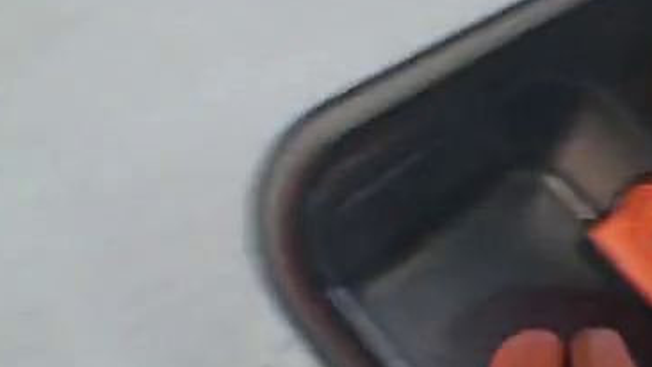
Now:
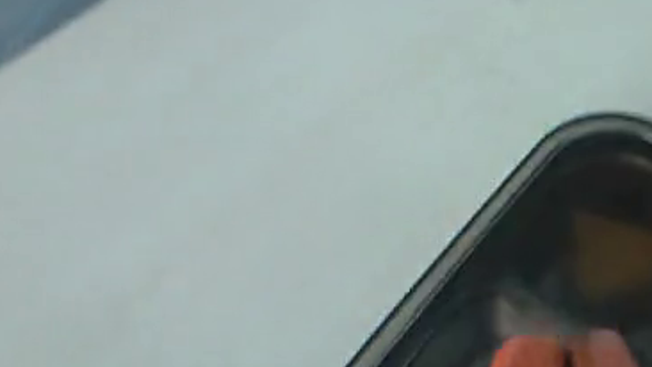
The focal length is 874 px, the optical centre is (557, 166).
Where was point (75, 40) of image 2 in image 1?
out of view
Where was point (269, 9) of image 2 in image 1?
out of view
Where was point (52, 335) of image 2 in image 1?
out of view
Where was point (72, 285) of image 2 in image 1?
out of view
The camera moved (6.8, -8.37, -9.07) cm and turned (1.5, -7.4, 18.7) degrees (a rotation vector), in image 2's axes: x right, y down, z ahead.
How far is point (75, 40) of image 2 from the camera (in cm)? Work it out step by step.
Match in image 1: out of view, so can't triangulate
Depth by eye ≈ 51.9 cm
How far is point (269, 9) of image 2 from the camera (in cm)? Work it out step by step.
Match in image 1: out of view, so can't triangulate
Depth by eye ≈ 53.8 cm
